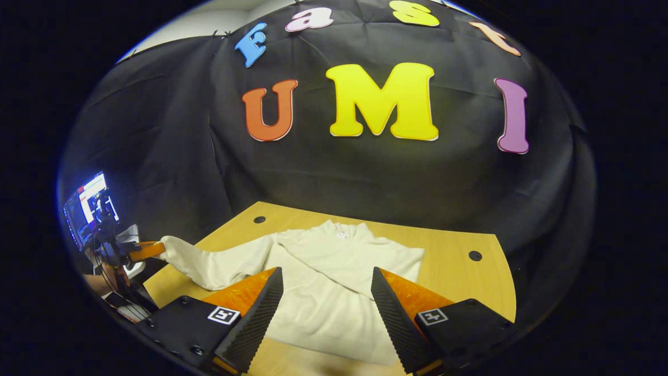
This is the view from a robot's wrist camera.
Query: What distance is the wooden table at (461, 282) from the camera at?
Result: around 333 millimeters
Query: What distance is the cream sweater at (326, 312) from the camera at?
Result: around 299 millimeters
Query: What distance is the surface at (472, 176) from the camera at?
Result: around 467 millimeters
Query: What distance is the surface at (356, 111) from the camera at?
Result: around 547 millimeters
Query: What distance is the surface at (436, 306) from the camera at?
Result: around 71 millimeters
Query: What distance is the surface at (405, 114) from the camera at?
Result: around 486 millimeters
